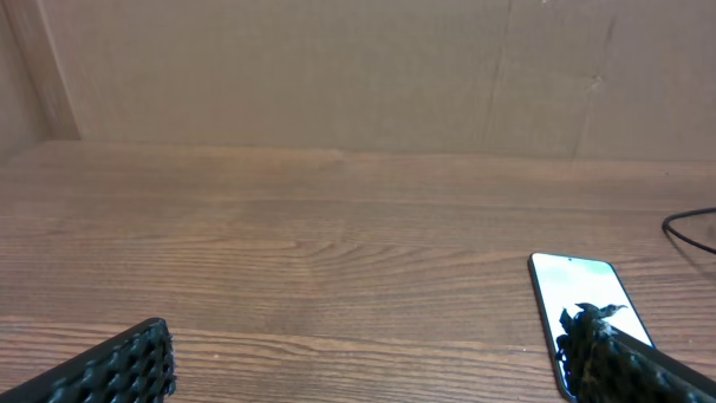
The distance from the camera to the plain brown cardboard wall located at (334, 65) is 56 centimetres.
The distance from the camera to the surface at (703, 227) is 44 centimetres.
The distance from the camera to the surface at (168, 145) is 63 centimetres.
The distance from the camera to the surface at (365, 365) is 28 centimetres.
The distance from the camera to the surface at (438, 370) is 28 centimetres.
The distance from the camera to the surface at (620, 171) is 56 centimetres.
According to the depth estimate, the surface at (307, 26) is 54 centimetres from the camera.
